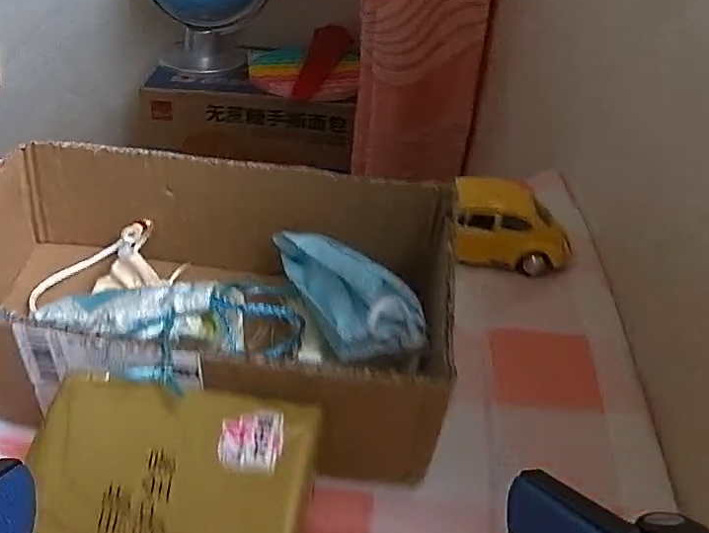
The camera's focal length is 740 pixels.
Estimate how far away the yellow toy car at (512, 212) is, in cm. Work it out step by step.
True size ~ 5.0 cm
Opposite edges: (511, 267), (514, 182)
Size in pixels = sqrt((514 - 511)**2 + (267 - 182)**2) = 85 px
Distance from the camera = focal length * true size / size in pixels = 740 * 5.0 / 85 = 43.5 cm
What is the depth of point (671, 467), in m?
0.30
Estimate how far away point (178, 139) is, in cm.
109.9
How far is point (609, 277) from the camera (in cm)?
41.3
